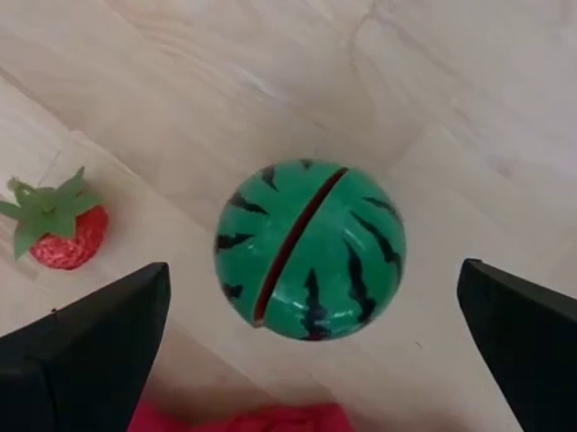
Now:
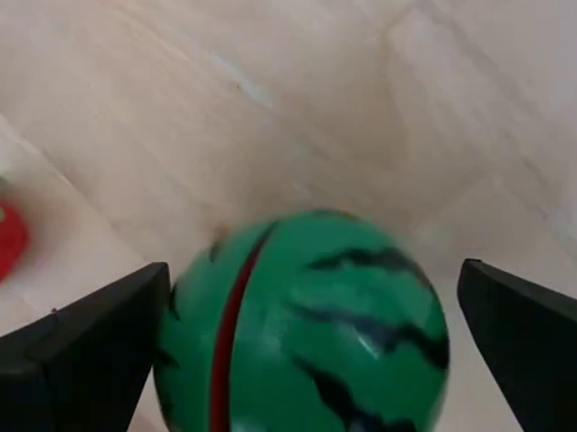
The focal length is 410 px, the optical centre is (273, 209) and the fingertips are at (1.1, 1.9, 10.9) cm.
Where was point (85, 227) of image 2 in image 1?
[150, 207]
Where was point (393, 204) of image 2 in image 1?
[372, 154]
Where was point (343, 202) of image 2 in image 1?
[338, 157]
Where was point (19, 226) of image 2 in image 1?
[102, 211]
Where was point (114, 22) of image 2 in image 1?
[158, 50]
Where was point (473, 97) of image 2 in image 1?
[415, 71]
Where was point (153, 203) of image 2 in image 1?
[204, 179]
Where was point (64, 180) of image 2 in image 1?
[132, 173]
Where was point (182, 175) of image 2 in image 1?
[222, 154]
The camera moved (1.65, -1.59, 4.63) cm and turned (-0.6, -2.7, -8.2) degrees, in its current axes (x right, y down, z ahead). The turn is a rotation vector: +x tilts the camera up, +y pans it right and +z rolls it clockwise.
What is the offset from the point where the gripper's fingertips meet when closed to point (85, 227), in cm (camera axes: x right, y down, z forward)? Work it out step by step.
Same point in image 1: (150, 207)
Lens distortion: small
With the camera's turn undone = (150, 207) rotated by (0.6, 2.7, 8.2) degrees = (173, 187)
Shift in x = 173 - 85 = 88 px
Pixels from centre = 173 - 273 = -100 px
Depth = (focal length * move right - pixels from centre * move ahead) / shift = (410 * 1.65 - (-100) * 4.63) / 88 = (676.5 - (-463)) / 88 = 1139.5 / 88 = 12.9 cm
Right of the camera = (x - centre x) * depth / focal length = (85 - 273) * 12.9 / 410 = -5.9 cm
Down from the camera = (y - centre y) * depth / focal length = (227 - 209) * 12.9 / 410 = 0.6 cm
Offset = (right, down, depth) - fingertips = (-5.9, 0.6, 12.9) - (1.1, 1.9, 10.9) = (-7.0, -1.3, 2.0) cm
Would closing now pinch that exact spot? no
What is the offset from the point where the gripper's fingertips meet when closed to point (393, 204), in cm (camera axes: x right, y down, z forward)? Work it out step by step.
Same point in image 1: (372, 154)
Lens distortion: small
With the camera's turn undone = (372, 154) rotated by (0.6, 2.7, 8.2) degrees = (400, 165)
Shift in y = 165 - 204 = -39 px
Pixels from centre = 165 - 209 = -44 px
Depth = (focal length * move down - pixels from centre * move ahead) / shift = (410 * (-1.59) - (-44) * 4.63) / (-39) = (-651.9 - (-203.72)) / (-39) = -448.18 / (-39) = 11.5 cm
Right of the camera = (x - centre x) * depth / focal length = (393 - 273) * 11.5 / 410 = 3.4 cm
Down from the camera = (y - centre y) * depth / focal length = (204 - 209) * 11.5 / 410 = -0.1 cm
Offset = (right, down, depth) - fingertips = (3.4, -0.1, 11.5) - (1.1, 1.9, 10.9) = (2.3, -2.0, 0.6) cm
Would closing now pinch that exact spot? maybe
